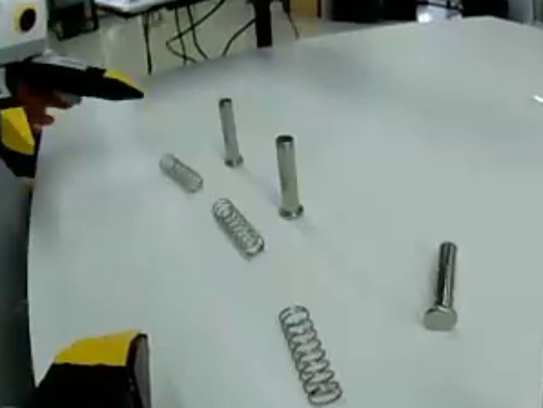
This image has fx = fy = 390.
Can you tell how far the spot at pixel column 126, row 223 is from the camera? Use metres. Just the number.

0.286

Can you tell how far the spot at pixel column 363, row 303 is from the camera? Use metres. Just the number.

0.200

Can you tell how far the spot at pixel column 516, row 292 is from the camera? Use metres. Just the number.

0.184

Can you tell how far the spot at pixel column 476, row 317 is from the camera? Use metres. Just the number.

0.177

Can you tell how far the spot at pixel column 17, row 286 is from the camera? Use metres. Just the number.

0.255

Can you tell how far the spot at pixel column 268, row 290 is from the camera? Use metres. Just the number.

0.217

